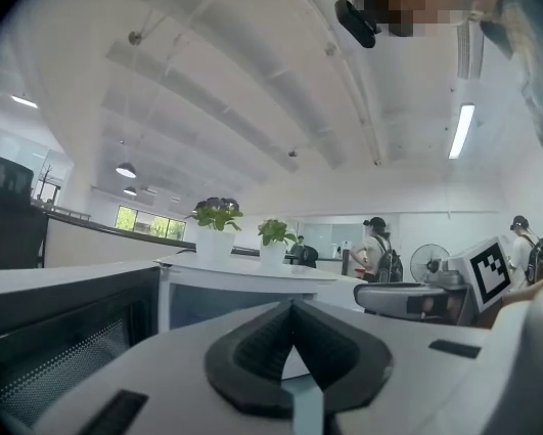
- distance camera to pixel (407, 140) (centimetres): 219
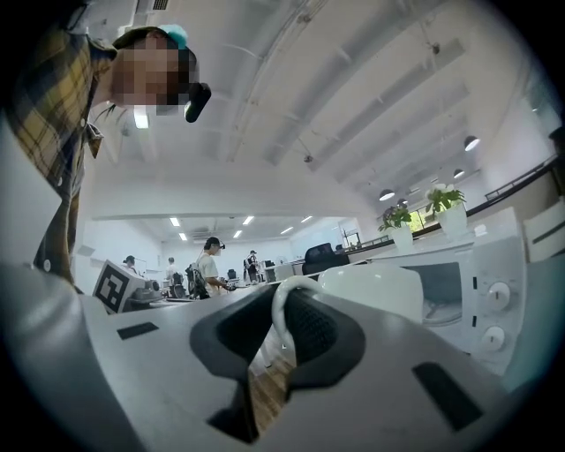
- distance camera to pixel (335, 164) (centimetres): 390
